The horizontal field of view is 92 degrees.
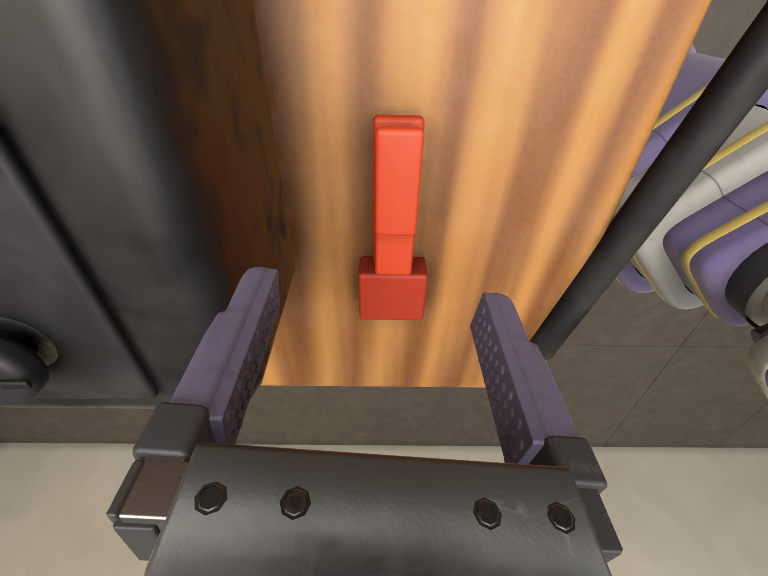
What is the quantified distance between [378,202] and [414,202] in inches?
0.84

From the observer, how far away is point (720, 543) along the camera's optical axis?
5.331 ft

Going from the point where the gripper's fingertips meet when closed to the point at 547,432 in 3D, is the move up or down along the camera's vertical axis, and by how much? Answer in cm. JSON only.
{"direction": "down", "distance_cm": 3.0}

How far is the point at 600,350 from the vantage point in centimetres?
147.7

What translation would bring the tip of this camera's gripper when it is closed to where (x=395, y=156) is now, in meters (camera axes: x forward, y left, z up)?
(0.072, -0.008, 0.075)

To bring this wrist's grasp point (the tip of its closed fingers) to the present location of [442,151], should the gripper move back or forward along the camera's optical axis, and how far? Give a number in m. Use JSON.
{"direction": "forward", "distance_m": 0.103}

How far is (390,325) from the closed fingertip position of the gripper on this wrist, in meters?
0.202

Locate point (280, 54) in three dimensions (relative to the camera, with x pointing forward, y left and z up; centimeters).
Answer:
(20.0, 5.6, 12.5)

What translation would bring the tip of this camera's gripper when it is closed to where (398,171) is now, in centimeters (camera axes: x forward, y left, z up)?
(7.8, -0.9, 6.9)

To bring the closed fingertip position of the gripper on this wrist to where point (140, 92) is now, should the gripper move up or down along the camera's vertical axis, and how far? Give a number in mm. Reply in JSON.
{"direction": "up", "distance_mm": 56}

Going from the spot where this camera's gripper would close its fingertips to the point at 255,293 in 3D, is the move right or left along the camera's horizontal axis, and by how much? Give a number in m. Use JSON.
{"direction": "left", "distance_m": 0.037}

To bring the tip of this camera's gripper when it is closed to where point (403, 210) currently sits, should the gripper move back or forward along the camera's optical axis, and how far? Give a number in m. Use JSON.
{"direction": "forward", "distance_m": 0.093}

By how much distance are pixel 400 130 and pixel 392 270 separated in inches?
3.80

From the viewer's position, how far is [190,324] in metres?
0.147

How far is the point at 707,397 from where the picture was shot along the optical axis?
1680 millimetres

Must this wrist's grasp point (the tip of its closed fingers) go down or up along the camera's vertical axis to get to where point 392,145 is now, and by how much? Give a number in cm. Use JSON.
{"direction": "up", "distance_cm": 8.0}

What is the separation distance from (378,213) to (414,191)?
2.5cm

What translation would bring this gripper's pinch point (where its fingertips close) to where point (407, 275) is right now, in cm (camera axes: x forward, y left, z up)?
(13.3, -1.8, 1.3)

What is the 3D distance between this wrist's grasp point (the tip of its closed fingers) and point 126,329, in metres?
0.103

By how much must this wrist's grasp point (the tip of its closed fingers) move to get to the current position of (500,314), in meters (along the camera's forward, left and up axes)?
(-0.011, -0.039, -0.005)
